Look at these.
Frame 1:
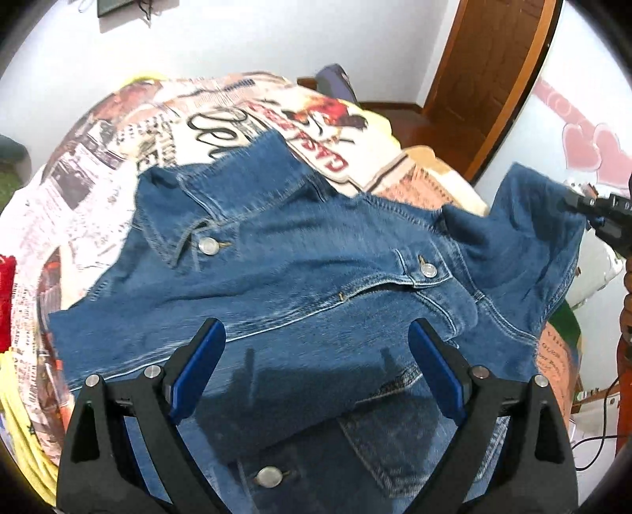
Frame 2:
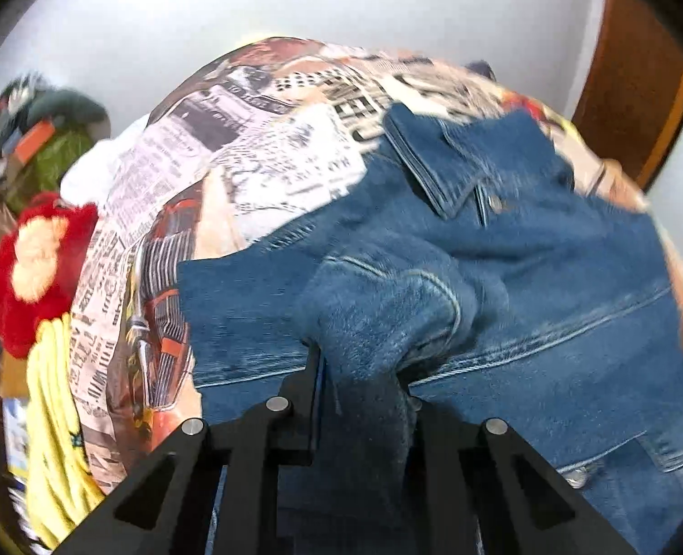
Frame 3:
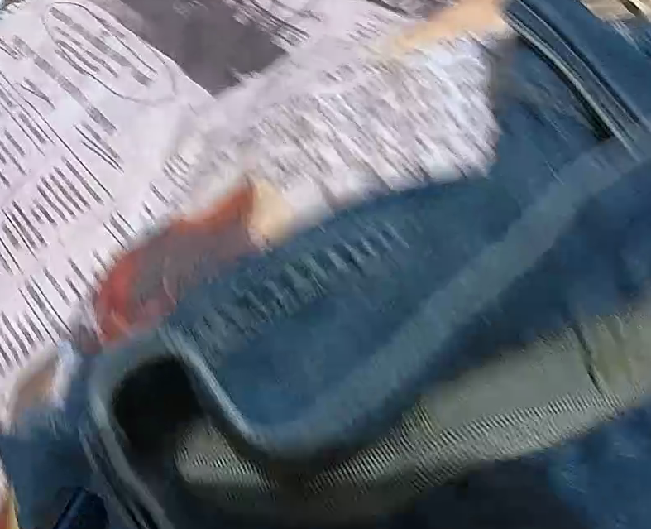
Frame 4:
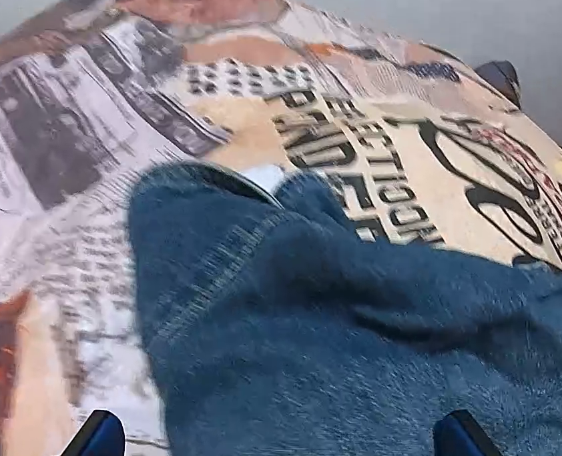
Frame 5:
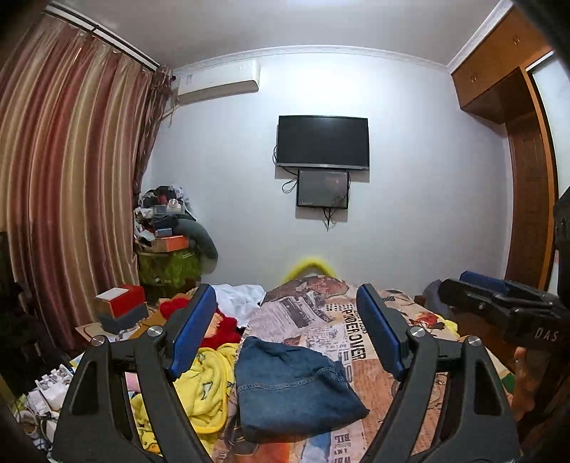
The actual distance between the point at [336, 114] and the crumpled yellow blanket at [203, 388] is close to one thousand nine hundred fifty-six millimetres.
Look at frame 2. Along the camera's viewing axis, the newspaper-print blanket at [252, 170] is two hundred fifty-eight millimetres out.
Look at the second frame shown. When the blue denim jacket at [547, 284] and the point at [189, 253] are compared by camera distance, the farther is the point at [189, 253].
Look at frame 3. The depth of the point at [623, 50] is one hundred thirty-nine millimetres.
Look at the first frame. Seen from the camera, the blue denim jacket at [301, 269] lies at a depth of two hundred sixteen millimetres.
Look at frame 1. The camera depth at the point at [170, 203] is two hundred eight millimetres.
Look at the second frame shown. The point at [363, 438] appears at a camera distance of one hundred two millimetres.
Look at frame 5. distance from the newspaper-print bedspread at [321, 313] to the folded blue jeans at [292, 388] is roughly four hundred seventy-one millimetres
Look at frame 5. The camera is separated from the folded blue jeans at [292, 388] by three hundred ninety millimetres.
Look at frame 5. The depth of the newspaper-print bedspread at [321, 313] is eight hundred forty-three millimetres.
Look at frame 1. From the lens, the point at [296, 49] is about one thousand forty-seven millimetres away.
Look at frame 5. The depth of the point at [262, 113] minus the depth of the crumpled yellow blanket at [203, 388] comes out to one thousand three hundred seventy-five millimetres.
